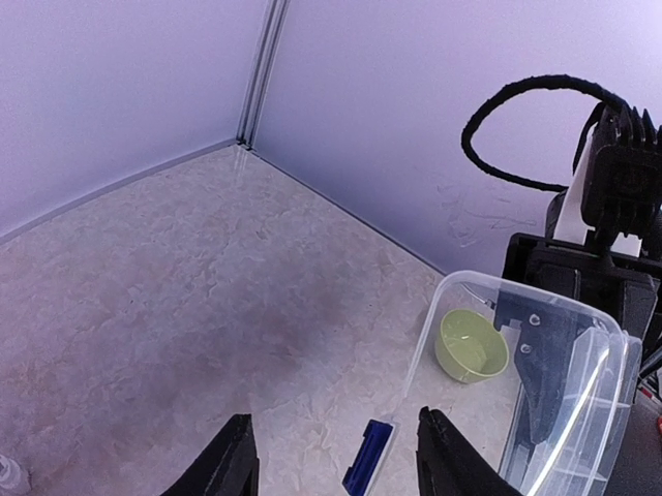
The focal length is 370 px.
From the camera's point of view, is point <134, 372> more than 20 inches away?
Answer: no
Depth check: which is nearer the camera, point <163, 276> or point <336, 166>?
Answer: point <163, 276>
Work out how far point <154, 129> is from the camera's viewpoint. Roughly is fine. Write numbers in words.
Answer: twenty-three inches
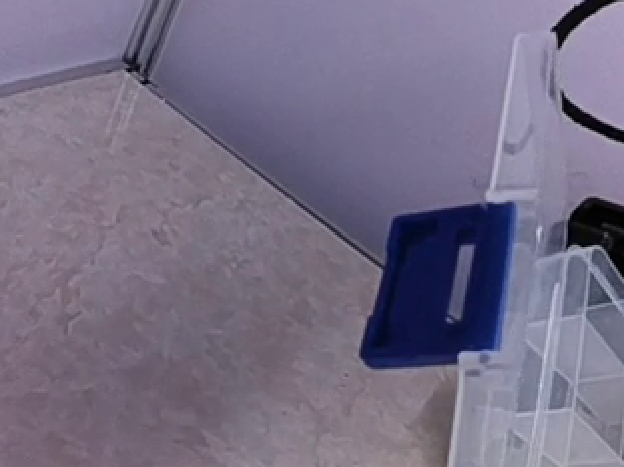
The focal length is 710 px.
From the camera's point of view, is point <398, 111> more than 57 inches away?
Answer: no
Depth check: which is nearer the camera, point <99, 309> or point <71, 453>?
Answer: point <71, 453>
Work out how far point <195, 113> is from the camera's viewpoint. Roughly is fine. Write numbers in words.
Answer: thirty-five inches
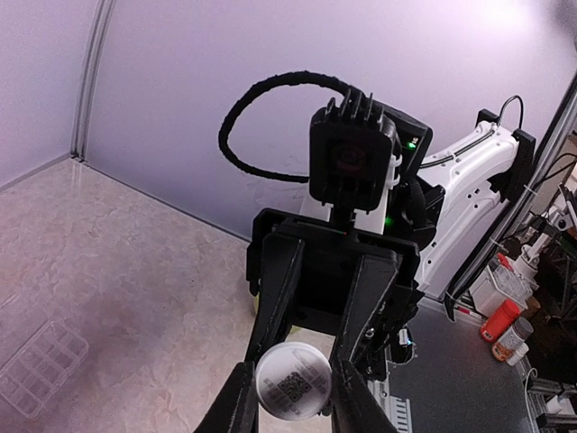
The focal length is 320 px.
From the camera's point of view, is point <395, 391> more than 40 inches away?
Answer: no
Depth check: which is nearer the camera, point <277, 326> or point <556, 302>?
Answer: point <277, 326>
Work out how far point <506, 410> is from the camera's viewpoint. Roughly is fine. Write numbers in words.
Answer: eighteen inches
